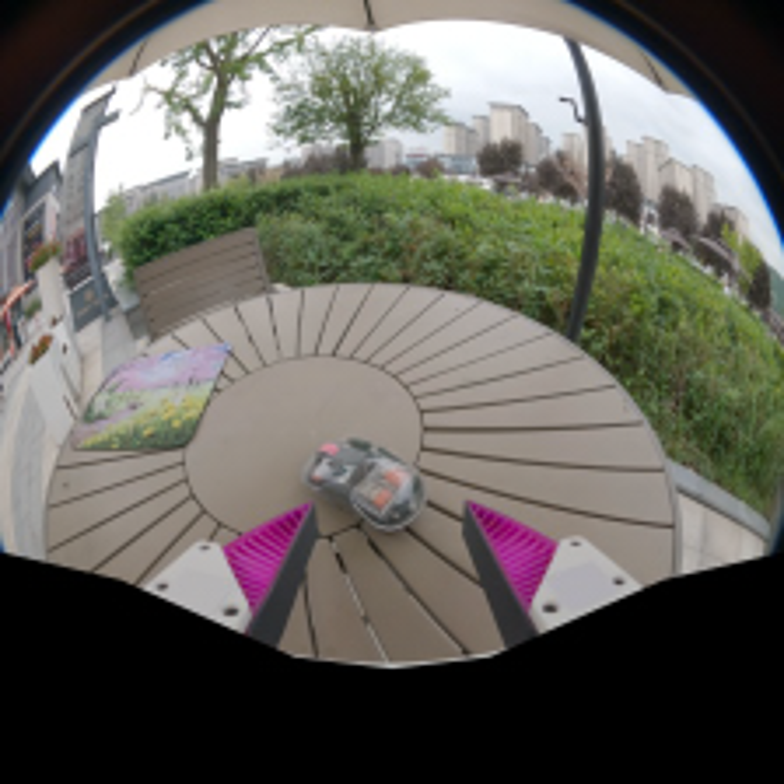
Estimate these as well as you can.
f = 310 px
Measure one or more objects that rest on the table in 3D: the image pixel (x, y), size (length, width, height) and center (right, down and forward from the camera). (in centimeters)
- clear plastic container: [369, 481], [9.2, 4.8, 3.3], [-2.1, 7.2, 22.6] cm

